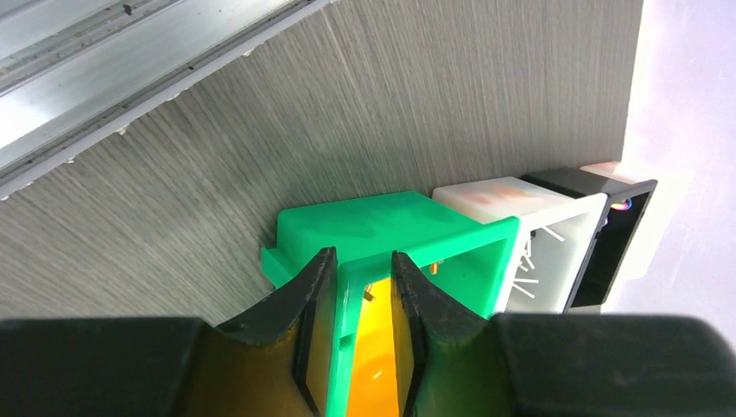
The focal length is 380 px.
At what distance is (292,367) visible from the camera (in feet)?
0.210

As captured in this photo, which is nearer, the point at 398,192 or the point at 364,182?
the point at 364,182

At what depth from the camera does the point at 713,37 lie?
37.3 cm

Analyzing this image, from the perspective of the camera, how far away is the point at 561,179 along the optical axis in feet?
1.080

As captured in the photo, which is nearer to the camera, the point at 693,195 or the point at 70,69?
the point at 70,69

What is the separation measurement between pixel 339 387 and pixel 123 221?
0.114m

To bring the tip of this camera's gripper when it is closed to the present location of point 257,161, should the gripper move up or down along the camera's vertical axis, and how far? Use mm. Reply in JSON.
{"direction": "up", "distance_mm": 42}

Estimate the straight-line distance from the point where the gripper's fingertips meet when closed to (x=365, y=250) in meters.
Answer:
0.011

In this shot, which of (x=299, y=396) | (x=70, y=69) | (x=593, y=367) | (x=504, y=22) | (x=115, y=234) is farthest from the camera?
(x=504, y=22)

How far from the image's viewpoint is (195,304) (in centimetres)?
19.1

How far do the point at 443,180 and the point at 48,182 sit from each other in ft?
0.733

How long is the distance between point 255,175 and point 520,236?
0.156m

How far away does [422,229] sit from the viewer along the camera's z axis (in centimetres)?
18.9

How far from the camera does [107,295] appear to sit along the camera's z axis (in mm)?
163

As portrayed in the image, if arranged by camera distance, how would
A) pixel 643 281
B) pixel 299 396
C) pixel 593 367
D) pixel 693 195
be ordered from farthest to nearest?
1. pixel 643 281
2. pixel 693 195
3. pixel 299 396
4. pixel 593 367

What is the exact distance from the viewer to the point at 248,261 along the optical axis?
0.658ft

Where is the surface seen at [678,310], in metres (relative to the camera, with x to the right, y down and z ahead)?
(0.528, 0.169, 0.630)

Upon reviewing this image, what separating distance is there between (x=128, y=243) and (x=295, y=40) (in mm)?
116

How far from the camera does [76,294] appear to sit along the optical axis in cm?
15.6

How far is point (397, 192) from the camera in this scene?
250 millimetres

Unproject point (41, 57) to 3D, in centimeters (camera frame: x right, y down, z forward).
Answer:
(-11.6, -5.4, 13.2)

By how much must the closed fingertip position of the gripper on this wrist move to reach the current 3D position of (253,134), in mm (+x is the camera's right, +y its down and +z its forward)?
(-51, -54, 27)

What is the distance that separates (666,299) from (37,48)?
831 mm

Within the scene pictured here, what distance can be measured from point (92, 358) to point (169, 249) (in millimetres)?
157

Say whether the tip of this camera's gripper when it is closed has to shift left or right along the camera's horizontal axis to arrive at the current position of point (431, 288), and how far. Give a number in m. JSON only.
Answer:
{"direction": "right", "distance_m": 0.020}

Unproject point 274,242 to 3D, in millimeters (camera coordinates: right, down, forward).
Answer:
(-51, 17, 206)
